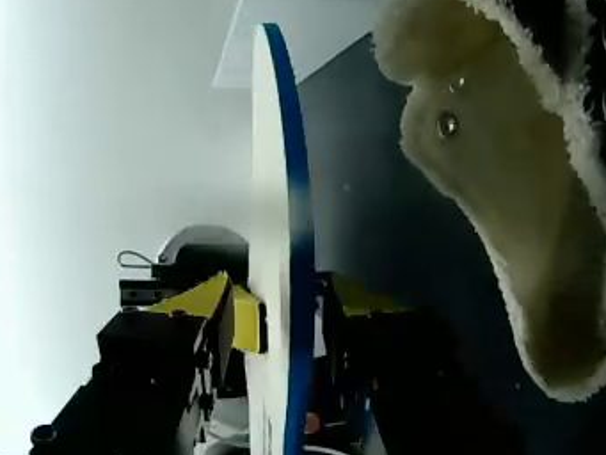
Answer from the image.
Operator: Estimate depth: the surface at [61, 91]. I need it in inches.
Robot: 46.8 inches.
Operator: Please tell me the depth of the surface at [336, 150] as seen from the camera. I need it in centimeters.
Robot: 46.2 centimeters.
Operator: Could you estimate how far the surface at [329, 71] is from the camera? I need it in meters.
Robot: 0.454 meters.
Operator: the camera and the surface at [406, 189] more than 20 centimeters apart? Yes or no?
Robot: Yes.
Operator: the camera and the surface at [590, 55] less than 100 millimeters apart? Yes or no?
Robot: Yes.
